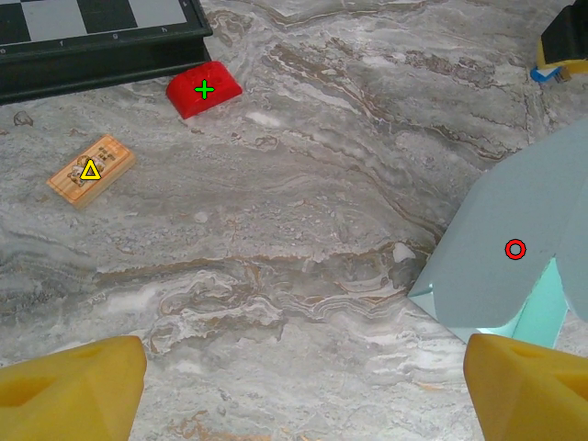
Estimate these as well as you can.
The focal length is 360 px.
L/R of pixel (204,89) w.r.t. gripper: Left
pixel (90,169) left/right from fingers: 0.165 metres left
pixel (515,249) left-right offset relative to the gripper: 0.127 metres right
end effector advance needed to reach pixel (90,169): 0.198 metres
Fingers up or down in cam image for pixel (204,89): Up
